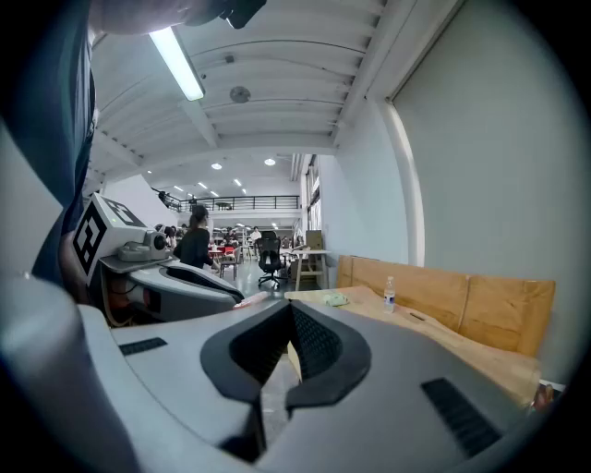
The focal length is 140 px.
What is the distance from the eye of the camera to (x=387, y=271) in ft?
3.295

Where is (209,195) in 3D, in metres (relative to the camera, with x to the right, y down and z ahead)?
(-2.953, -1.288, 4.263)

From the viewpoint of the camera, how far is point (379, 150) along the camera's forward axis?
1097 millimetres

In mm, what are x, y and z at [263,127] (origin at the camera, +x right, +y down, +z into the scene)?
(-513, -1697, 1919)

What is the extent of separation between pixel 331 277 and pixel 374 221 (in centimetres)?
114.2

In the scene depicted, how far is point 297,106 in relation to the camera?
154.8 cm

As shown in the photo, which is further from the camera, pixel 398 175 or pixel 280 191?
pixel 280 191

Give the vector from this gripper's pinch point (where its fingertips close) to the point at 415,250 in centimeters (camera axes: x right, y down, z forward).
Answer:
(88.6, 7.8, 73.3)

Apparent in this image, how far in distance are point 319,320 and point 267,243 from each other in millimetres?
2763

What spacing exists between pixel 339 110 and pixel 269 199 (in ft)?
11.000

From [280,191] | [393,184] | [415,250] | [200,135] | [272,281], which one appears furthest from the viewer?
[280,191]

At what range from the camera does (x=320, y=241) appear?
306.7 centimetres

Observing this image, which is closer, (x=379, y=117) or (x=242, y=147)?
(x=379, y=117)

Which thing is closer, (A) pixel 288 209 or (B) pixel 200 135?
(B) pixel 200 135

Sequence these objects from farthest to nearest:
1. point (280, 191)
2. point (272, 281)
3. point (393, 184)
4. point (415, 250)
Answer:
point (280, 191) → point (272, 281) → point (393, 184) → point (415, 250)

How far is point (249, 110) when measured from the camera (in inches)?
59.41

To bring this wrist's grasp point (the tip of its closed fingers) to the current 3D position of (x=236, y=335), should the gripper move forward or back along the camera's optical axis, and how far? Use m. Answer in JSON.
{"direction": "back", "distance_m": 0.050}

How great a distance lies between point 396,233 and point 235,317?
1228mm

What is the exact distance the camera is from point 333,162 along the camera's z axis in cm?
240.0

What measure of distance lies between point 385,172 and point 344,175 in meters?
0.959

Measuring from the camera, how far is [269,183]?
4.464 meters

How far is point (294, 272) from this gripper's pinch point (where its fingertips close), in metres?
3.018

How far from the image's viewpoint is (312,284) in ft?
9.170

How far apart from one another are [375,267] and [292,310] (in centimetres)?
132.6

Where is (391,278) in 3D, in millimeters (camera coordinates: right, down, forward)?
(575, 274, 724)

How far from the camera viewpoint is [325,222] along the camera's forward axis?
2.993 meters

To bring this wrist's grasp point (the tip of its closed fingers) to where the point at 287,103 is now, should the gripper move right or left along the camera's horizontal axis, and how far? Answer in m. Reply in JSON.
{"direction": "left", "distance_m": 0.098}
